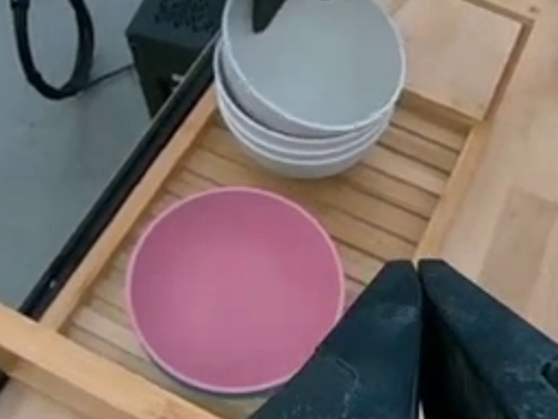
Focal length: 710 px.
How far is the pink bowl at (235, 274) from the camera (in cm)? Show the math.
Real size ≈ 15.1 cm
Opposite edges: (167, 372), (296, 205)
Size in the image = √((296 − 167)² + (372 − 205)²) = 211 px
Distance = focal length × real size / size in the image = 710 × 15.1 / 211 = 50.8 cm
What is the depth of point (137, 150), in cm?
62.2
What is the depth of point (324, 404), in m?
0.061
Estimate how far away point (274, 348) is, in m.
0.498
